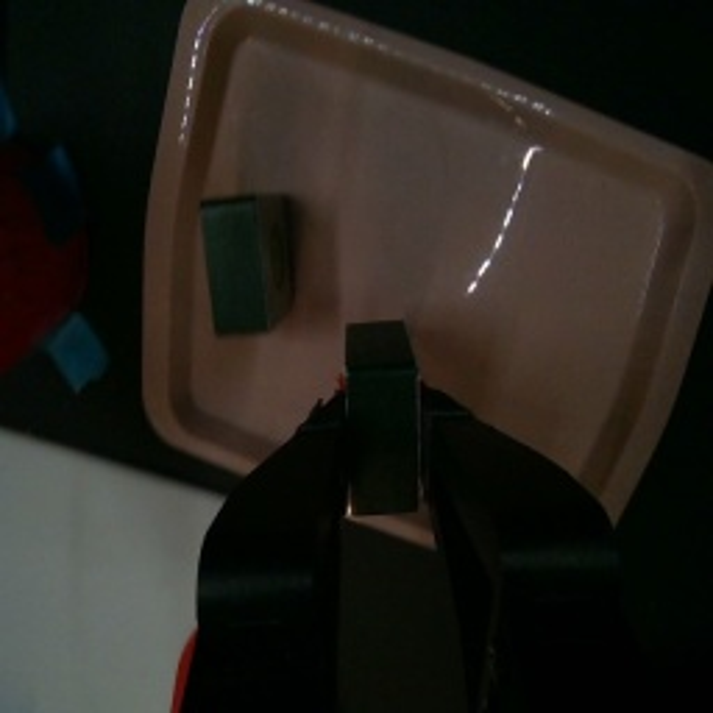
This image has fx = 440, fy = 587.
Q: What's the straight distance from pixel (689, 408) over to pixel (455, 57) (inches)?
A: Around 5.8 in, point to point.
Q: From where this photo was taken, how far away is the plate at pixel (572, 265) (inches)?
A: It's 6.9 in away.
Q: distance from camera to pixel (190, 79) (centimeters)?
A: Somewhere near 16.8 cm.
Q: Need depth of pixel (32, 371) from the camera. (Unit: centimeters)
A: Estimated at 20.8 cm.
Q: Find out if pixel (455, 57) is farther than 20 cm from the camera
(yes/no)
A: no
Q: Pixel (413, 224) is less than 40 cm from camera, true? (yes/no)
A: yes
